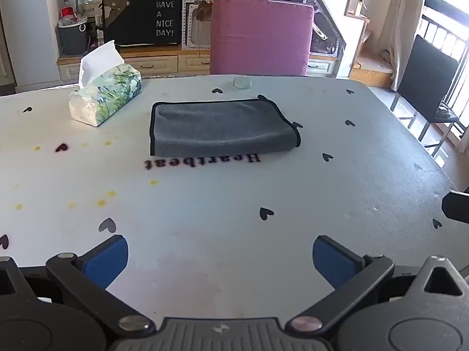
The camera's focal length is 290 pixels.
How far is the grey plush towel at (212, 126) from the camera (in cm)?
61.9
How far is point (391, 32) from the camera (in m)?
2.52
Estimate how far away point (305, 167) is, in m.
0.56
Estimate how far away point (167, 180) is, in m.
0.51
